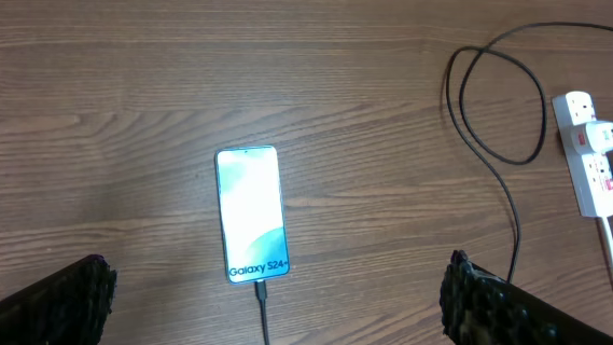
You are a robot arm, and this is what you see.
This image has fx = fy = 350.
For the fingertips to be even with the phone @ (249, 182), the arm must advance 30 centimetres.
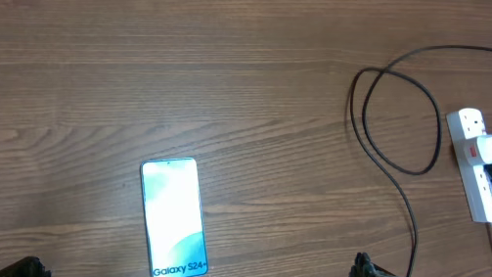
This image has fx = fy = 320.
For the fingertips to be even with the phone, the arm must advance 28 centimetres.
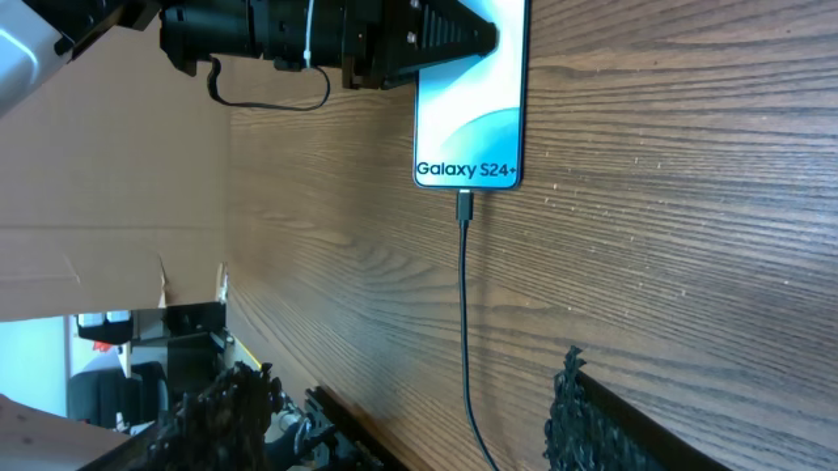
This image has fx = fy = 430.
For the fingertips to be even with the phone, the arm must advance 25 centimetres.
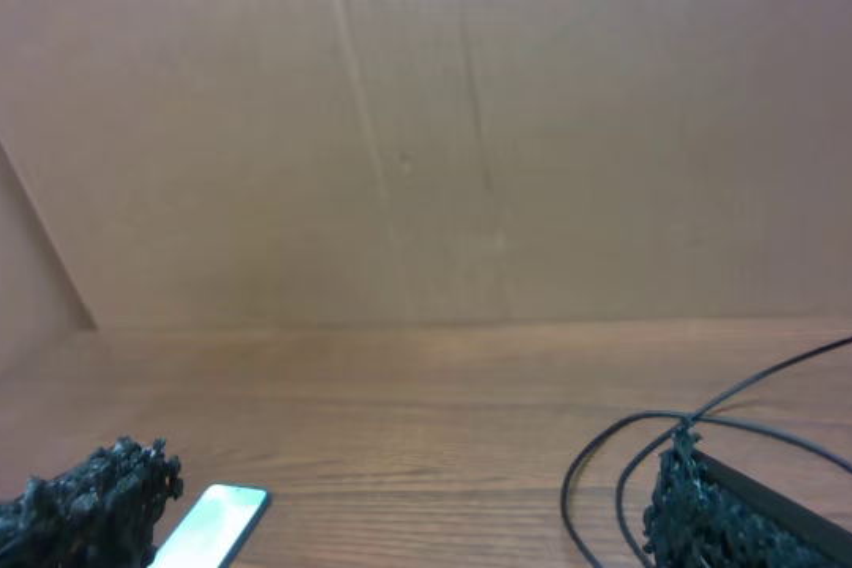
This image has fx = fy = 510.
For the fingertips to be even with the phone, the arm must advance 24 centimetres.
